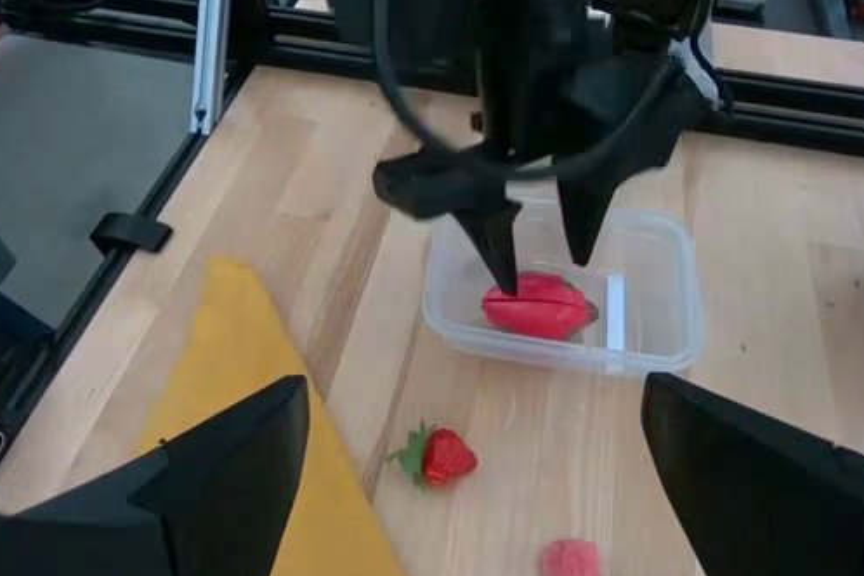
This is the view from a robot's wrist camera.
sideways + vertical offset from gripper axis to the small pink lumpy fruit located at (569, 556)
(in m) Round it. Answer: 0.07 m right, 0.18 m down
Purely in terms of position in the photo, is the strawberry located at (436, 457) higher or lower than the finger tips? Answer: Lower
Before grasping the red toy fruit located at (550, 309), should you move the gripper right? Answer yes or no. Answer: Yes
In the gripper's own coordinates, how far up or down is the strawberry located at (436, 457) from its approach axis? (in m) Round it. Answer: 0.14 m down
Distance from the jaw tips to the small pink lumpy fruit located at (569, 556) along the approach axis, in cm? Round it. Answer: 14 cm
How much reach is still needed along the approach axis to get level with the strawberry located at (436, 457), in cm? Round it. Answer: 17 cm
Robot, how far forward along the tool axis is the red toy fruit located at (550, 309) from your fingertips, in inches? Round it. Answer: 9 in
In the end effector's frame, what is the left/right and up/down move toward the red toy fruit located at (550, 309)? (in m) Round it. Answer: 0.07 m right, 0.07 m down
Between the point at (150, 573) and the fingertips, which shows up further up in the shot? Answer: The fingertips
